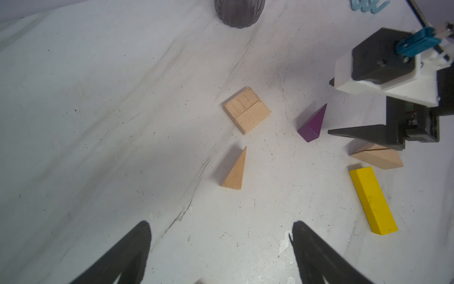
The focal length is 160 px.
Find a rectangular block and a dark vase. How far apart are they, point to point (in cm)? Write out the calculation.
Rectangular block: pixel (377, 211), depth: about 23.6 cm
Dark vase: pixel (238, 13), depth: about 32.3 cm
Difference in the image plane: about 39.3 cm
Depth difference = 32.3 - 23.6 = 8.7 cm
Total distance = sqrt(difference in the image plane^2 + depth difference^2) = sqrt(39.3^2 + 8.7^2) = 40.3 cm
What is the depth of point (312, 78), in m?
0.311
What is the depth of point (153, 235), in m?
0.212
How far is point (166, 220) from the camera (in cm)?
21.9
